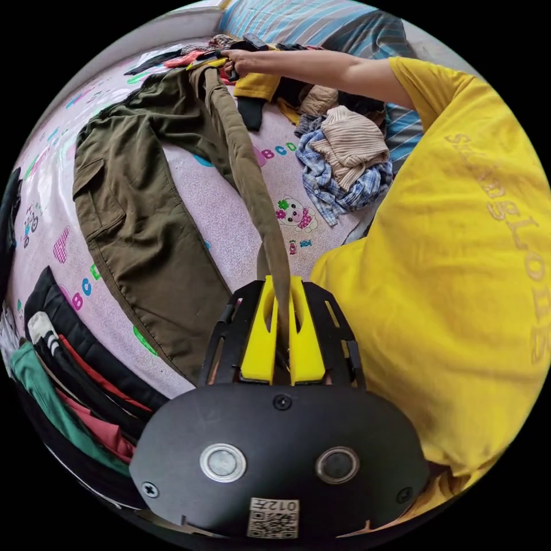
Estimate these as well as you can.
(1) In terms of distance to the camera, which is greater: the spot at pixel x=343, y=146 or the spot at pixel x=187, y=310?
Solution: The spot at pixel x=343, y=146
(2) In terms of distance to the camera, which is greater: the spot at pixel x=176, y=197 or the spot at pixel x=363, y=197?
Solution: The spot at pixel x=363, y=197
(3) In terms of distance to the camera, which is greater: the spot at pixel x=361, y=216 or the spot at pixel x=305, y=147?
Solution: The spot at pixel x=361, y=216
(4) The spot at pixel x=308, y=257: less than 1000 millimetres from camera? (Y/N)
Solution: Y
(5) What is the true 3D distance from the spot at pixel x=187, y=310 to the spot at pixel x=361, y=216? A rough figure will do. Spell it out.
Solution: Seven hundred thirty-eight millimetres
